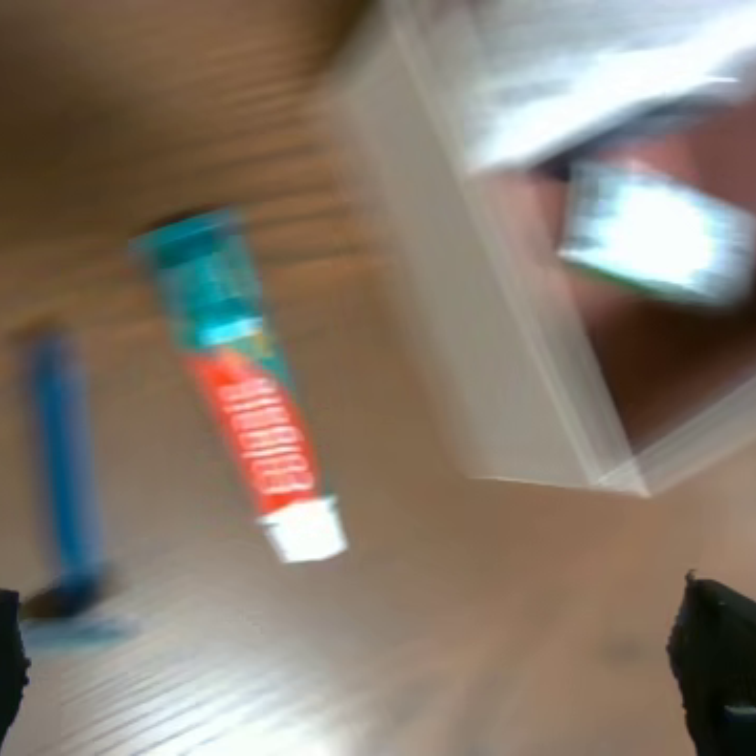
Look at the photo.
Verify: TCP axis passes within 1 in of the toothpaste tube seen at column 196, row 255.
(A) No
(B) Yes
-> A
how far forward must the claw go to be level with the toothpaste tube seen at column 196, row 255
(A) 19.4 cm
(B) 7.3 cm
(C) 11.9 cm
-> A
